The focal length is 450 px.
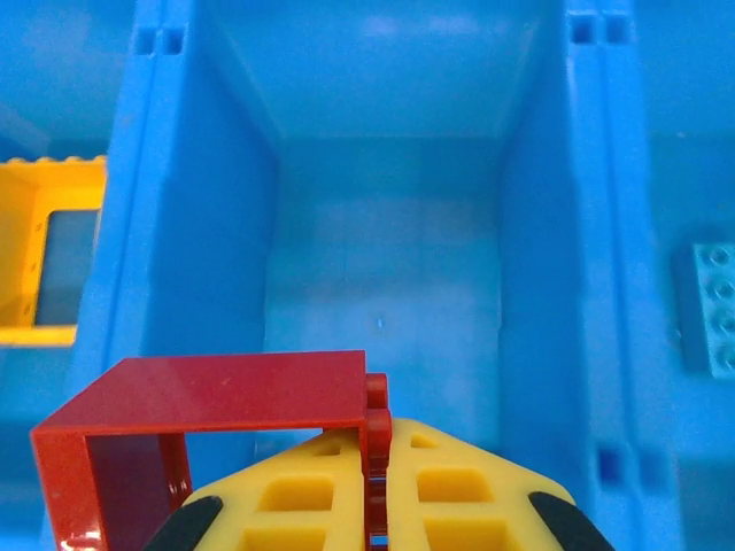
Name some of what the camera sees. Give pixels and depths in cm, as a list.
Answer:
- light blue brick [713, 303]: 21.1 cm

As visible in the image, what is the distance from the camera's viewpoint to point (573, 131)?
143mm

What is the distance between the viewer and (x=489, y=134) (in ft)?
0.801

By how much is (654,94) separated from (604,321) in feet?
0.488

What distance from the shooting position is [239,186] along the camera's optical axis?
0.675 feet

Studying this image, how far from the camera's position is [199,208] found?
0.169 meters

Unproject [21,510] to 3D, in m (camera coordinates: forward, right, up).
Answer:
(0.222, -0.174, -0.117)

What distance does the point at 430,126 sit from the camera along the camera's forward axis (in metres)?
0.244

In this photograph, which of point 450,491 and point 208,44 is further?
point 208,44

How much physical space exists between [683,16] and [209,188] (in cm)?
19.1

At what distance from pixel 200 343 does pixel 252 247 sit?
68 mm

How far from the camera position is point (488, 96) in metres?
0.213

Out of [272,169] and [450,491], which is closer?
[450,491]

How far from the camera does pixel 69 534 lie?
81 millimetres

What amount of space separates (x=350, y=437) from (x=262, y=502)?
0.072ft

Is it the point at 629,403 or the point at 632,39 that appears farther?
the point at 632,39

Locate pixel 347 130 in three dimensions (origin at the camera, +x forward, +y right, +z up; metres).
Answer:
(0.251, -0.012, 0.082)

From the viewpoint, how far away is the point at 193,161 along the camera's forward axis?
0.164m
